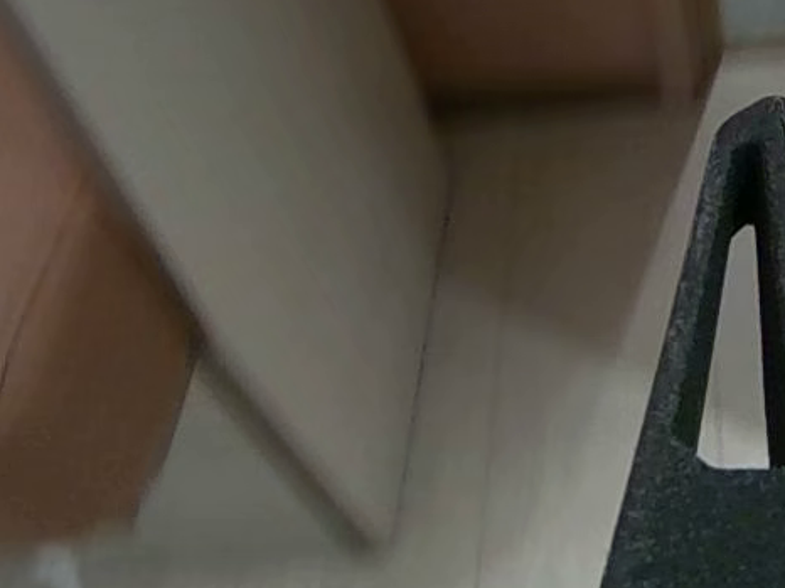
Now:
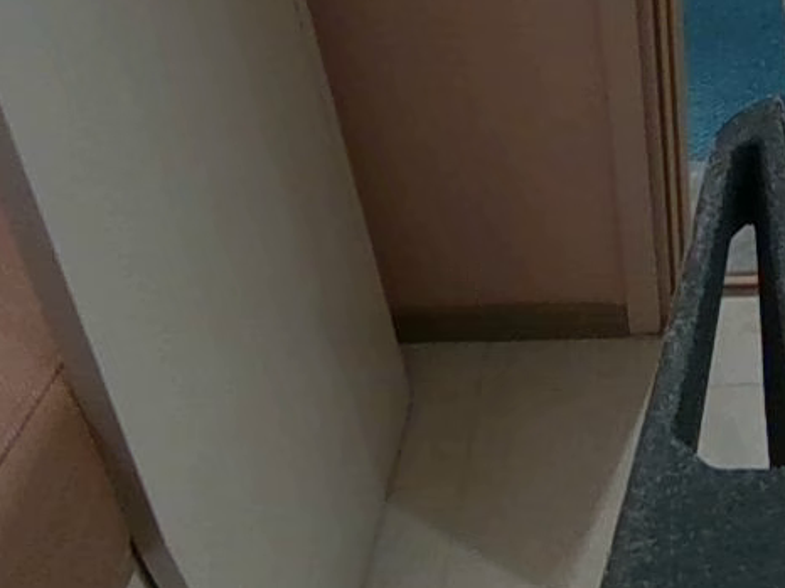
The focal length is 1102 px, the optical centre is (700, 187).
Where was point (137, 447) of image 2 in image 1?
[175, 251]
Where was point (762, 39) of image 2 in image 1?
out of view
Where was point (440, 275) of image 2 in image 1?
[465, 50]
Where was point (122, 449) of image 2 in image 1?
[160, 254]
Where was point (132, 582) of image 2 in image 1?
[195, 373]
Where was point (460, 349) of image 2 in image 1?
[493, 123]
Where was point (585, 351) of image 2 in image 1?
[618, 119]
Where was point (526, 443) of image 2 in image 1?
[566, 214]
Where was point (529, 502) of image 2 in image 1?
[574, 271]
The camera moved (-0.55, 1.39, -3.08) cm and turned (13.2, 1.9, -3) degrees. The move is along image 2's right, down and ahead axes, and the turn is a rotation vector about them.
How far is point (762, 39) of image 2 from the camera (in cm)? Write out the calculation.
Same point in image 1: out of view, so can't triangulate
Depth ≈ 175.5 cm
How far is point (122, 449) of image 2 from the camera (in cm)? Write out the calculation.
Same point in image 1: (160, 254)
Lens distortion: small
With the camera's turn undone = (160, 254) rotated by (-13.2, -1.9, 3) degrees = (82, 489)
Parallax in x = 82 − 122 = -40 px
Pixels from centre = 82 − 700 = -618 px
Depth = (focal length × move right − pixels from centre × move ahead) / parallax = (1102 × (-0.55) − (-618) × (-3.08)) / (-40) = (-606.1 − 1903.44) / (-40) = -2509.54 / (-40) = 62.7 cm
